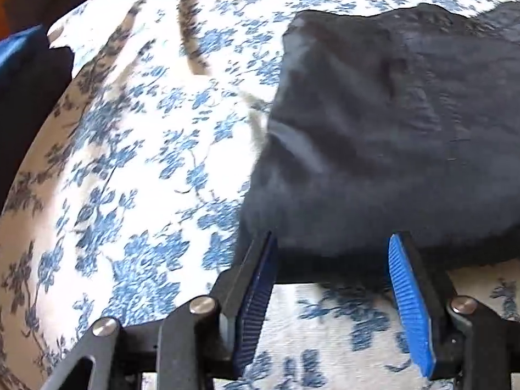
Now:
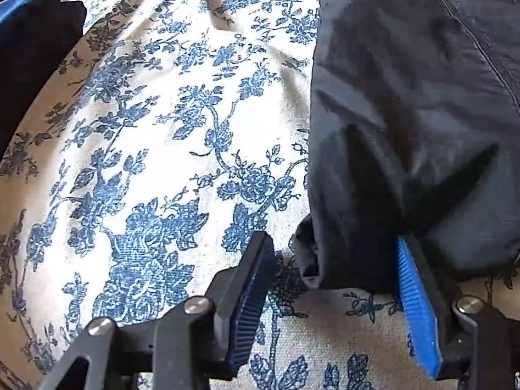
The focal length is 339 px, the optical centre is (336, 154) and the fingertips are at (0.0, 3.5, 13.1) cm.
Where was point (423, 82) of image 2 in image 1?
[367, 124]
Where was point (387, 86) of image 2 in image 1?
[330, 132]
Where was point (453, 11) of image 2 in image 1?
[403, 50]
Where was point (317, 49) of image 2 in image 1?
[275, 97]
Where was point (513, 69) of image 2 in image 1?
[450, 104]
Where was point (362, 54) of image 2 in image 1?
[314, 102]
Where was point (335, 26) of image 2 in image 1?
[291, 76]
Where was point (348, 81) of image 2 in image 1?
[300, 129]
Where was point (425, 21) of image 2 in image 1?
[376, 61]
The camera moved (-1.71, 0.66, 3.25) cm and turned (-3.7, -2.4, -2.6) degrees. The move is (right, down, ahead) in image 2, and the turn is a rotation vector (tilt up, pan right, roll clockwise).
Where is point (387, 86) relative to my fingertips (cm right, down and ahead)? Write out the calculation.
In image 1: (330, 132)
Lens distortion: small
Without the rotation = (330, 132) rotated by (3.7, 2.4, 2.6) degrees = (346, 110)
Shift in x = 346 - 387 = -41 px
Pixels from centre = 346 - 336 = 10 px
Depth = (focal length * move right - pixels from centre * move ahead) / shift = (339 * (-1.71) - 10 * 3.25) / (-41) = (-579.69 - 32.5) / (-41) = -612.19 / (-41) = 14.9 cm
Right of the camera = (x - centre x) * depth / focal length = (387 - 336) * 14.9 / 339 = 2.2 cm
Down from the camera = (y - centre y) * depth / focal length = (86 - 154) * 14.9 / 339 = -3.0 cm
Offset = (right, down, depth) - fingertips = (2.2, -3.0, 14.9) - (0.0, 3.5, 13.1) = (2.2, -6.5, 1.8) cm
Between the fingers? no
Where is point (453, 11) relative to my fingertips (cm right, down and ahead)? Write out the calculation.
In image 1: (403, 50)
Lens distortion: too large to triangulate
Depth ≈ 21.9 cm
Right of the camera ≈ 8.5 cm
Down from the camera ≈ -10.3 cm
Offset = (right, down, depth) - fingertips = (8.5, -10.3, 21.9) - (0.0, 3.5, 13.1) = (8.5, -13.8, 8.8) cm
Between the fingers? no
